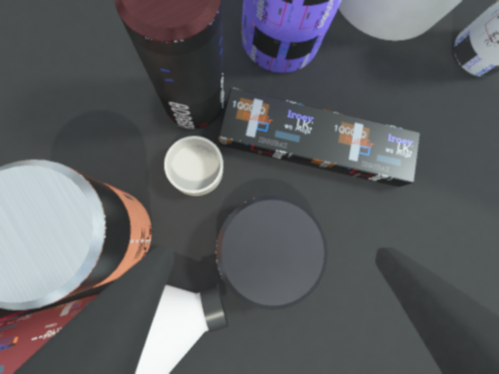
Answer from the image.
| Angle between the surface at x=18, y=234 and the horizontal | 0 degrees |
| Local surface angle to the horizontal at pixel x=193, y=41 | 89 degrees |
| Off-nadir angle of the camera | 10 degrees |
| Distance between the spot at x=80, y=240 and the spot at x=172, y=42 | 10.7 centimetres |
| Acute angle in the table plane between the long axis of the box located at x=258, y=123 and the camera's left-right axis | 12 degrees |
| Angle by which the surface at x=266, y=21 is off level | 90 degrees |
